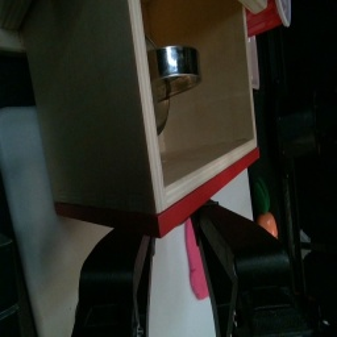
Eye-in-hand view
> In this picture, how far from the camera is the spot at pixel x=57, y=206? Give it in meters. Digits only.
0.109
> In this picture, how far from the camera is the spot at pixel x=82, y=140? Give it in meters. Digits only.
0.083
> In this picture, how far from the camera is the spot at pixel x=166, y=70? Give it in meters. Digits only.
0.112
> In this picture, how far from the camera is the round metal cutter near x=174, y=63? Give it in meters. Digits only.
0.112
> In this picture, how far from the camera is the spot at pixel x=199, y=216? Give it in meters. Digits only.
0.117
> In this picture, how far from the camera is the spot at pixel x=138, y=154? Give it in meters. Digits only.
0.063
